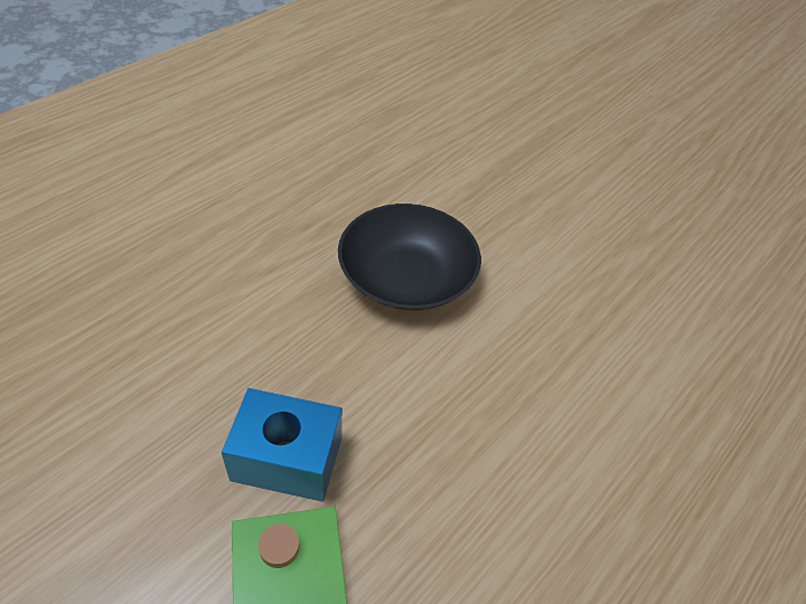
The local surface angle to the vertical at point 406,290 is 90°.
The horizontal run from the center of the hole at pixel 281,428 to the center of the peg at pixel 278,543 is 6 centimeters.
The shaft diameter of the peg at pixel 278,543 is 2 centimeters.
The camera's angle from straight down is 39°.
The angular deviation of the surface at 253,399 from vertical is 90°.
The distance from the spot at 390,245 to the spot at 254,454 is 23 centimeters.
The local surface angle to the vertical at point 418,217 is 35°.
